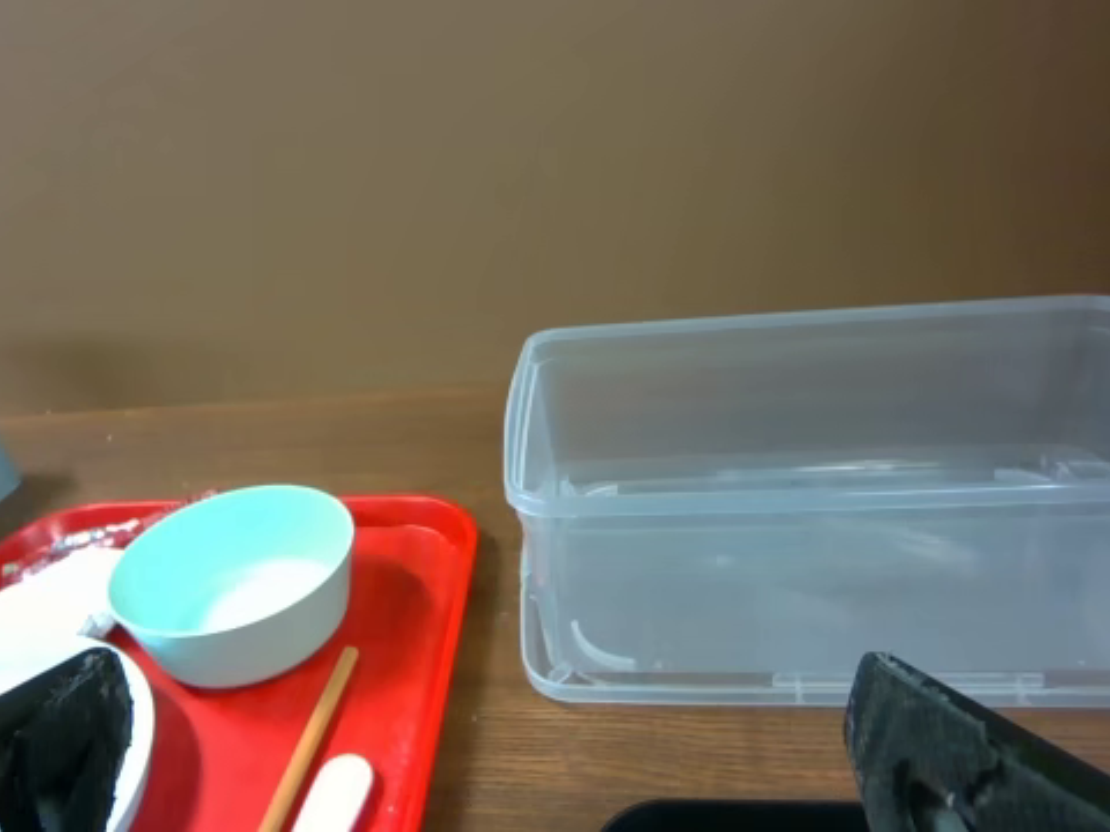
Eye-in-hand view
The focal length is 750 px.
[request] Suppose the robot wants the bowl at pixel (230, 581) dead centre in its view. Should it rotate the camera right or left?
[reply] left
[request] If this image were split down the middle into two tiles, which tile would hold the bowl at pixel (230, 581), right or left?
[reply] left
